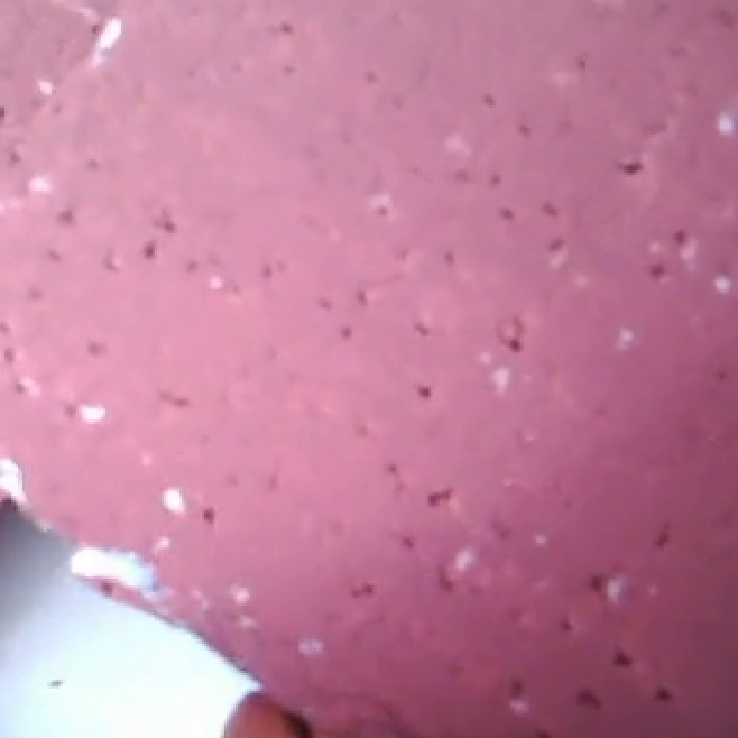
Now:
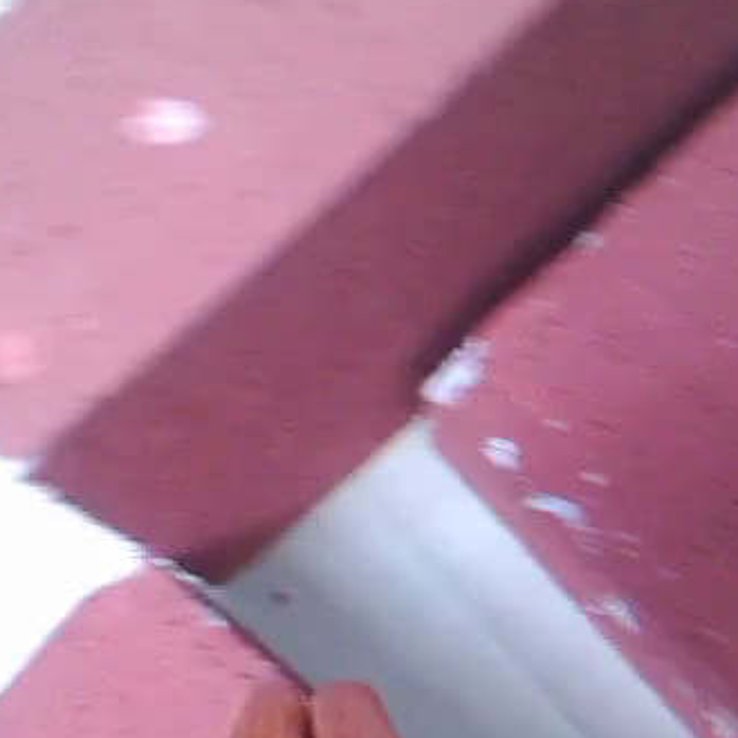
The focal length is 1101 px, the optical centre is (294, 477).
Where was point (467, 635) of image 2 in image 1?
out of view
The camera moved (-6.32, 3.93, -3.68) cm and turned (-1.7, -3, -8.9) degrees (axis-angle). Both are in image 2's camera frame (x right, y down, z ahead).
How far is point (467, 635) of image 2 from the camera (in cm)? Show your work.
In image 1: out of view, so can't triangulate
Estimated depth ≈ 23.7 cm
